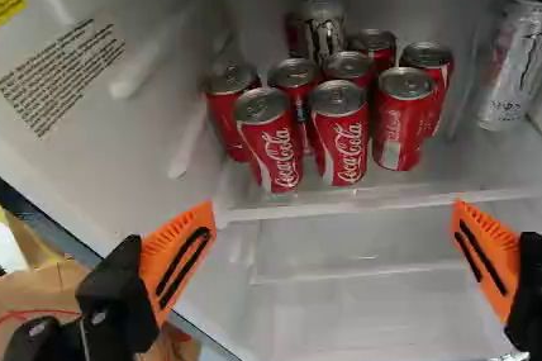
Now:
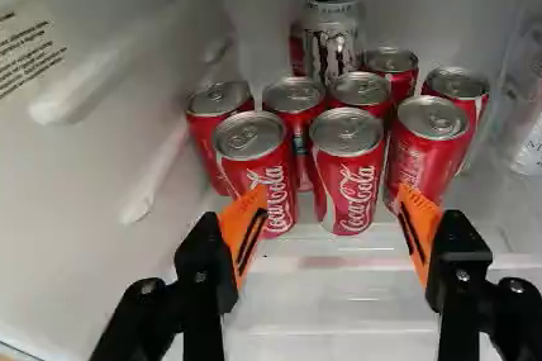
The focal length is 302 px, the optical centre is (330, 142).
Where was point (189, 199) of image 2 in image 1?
[213, 165]
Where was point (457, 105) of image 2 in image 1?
[428, 73]
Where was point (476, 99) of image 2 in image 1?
[442, 67]
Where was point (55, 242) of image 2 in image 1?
[130, 185]
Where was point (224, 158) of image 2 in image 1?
[243, 124]
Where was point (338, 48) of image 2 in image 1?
[328, 33]
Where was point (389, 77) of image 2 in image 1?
[372, 54]
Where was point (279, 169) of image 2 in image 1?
[286, 131]
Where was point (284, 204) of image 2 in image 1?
[291, 162]
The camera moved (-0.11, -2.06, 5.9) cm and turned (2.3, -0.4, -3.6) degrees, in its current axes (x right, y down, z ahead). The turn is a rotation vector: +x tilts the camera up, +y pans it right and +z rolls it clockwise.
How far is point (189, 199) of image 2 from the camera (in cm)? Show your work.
Same point in image 1: (213, 165)
Lens distortion: small
Without the rotation = (213, 165) rotated by (-2.3, 0.4, 3.6) degrees = (213, 170)
Parallax in y = 170 − 199 = -29 px
Pixels from centre = 170 − 142 = 28 px
Depth = (focal length × move down − pixels from centre × move ahead) ÷ parallax = (302 × (-2.06) − 28 × 5.9) ÷ (-29) = (-622.12 − 165.2) ÷ (-29) = -787.32 ÷ (-29) = 27.1 cm
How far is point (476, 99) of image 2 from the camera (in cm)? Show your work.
Same point in image 1: (442, 67)
Lens distortion: small
Without the rotation = (442, 67) rotated by (-2.3, 0.4, 3.6) degrees = (448, 87)
Parallax in x = 448 − 476 = -28 px
Pixels from centre = 448 − 330 = 118 px
Depth = (focal length × move right − pixels from centre × move ahead) ÷ parallax = (302 × (-0.11) − 118 × 5.9) ÷ (-28) = (-33.22 − 696.2) ÷ (-28) = -729.42 ÷ (-28) = 26.1 cm
